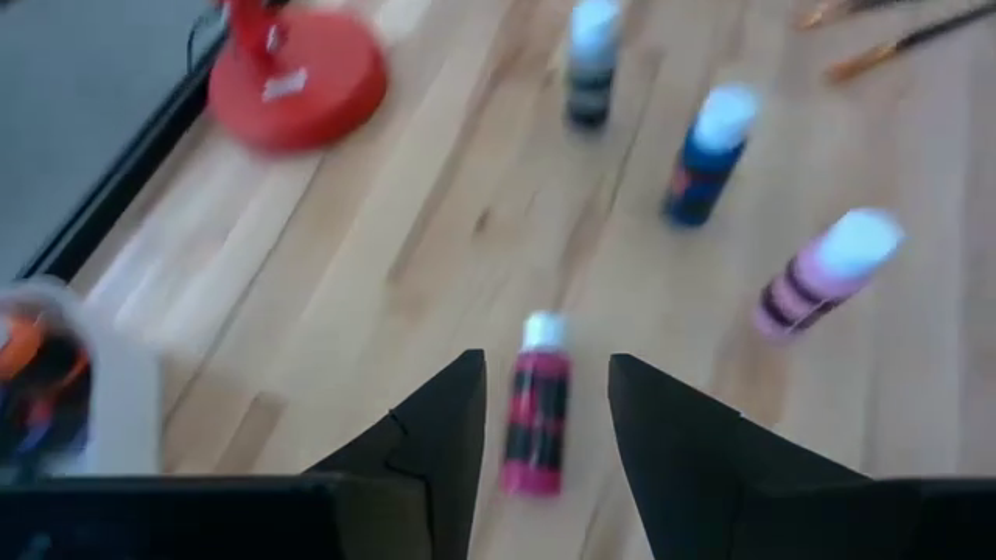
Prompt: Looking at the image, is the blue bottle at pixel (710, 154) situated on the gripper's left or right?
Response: right

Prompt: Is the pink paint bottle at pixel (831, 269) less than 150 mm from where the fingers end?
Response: nope

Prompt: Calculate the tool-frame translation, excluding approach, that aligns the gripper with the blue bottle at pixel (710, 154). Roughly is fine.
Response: right by 0.10 m / up by 0.03 m

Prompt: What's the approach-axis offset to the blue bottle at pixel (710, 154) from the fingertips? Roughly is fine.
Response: ~0.19 m

